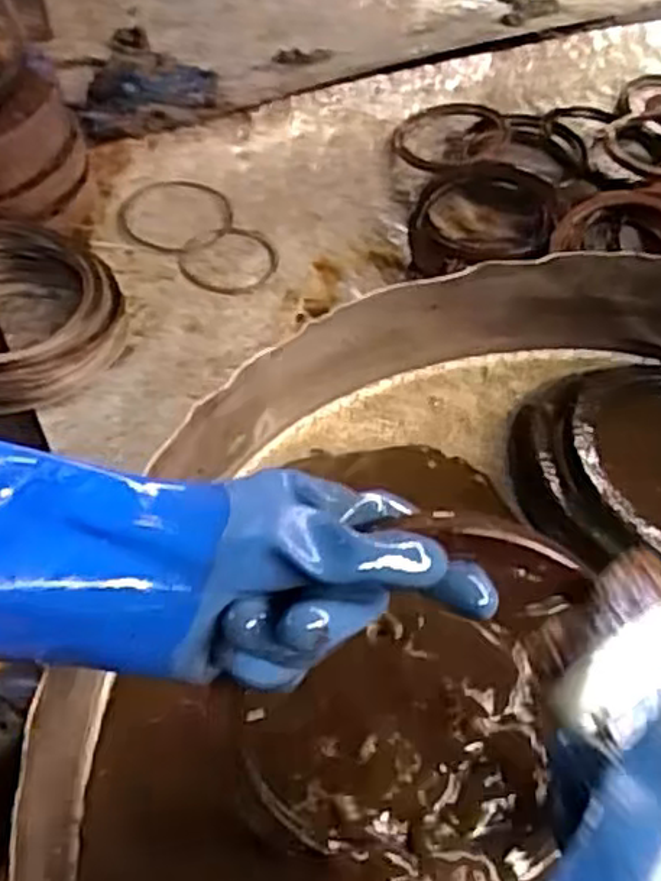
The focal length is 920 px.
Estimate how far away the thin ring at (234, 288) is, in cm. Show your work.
Edge pixels: (177, 261), (279, 261)
True size ≈ 11.4 cm
Size in pixels = 279 - 177 = 102 px
Distance from the camera = focal length · true size / size in pixels = 920 · 11.4 / 102 = 102.8 cm
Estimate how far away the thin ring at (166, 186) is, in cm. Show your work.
Edge pixels: (115, 217), (234, 217)
True size ≈ 13.7 cm
Size in pixels = 234 - 115 = 119 px
Distance from the camera = focal length · true size / size in pixels = 920 · 13.7 / 119 = 105.9 cm
